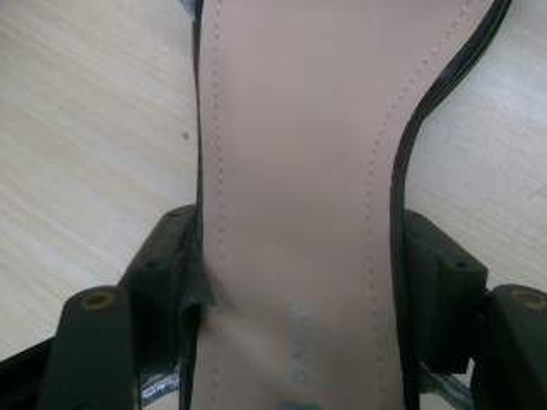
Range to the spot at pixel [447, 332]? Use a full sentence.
Looking through the camera, the spot at pixel [447, 332] is about 0.072 m away.
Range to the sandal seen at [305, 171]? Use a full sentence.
Looking through the camera, the sandal seen at [305, 171] is about 0.081 m away.
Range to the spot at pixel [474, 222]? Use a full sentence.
Looking through the camera, the spot at pixel [474, 222] is about 0.122 m away.
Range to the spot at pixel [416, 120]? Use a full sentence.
Looking through the camera, the spot at pixel [416, 120] is about 0.082 m away.
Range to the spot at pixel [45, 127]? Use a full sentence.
Looking through the camera, the spot at pixel [45, 127] is about 0.143 m away.
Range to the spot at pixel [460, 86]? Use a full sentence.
Looking through the camera, the spot at pixel [460, 86] is about 0.119 m away.
